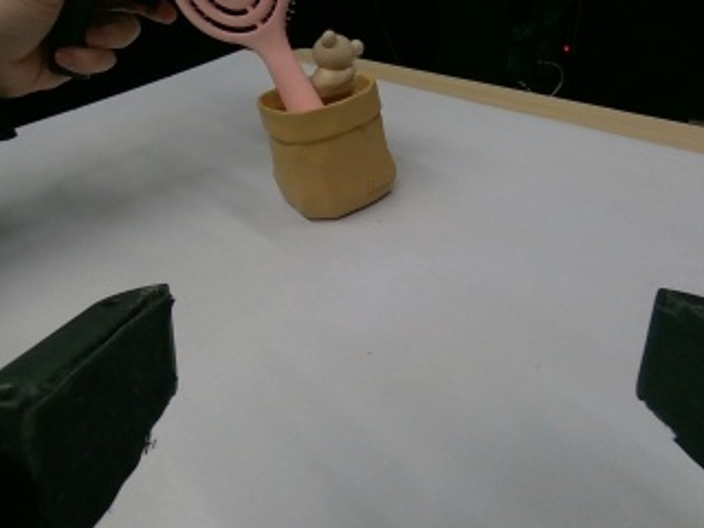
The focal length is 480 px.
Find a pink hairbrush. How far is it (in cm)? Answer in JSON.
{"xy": [243, 23], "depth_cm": 28.9}
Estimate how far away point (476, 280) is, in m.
0.263
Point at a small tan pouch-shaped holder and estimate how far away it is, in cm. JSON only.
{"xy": [333, 163], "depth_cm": 29.9}
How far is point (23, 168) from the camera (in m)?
0.451
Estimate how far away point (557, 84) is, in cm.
155.0
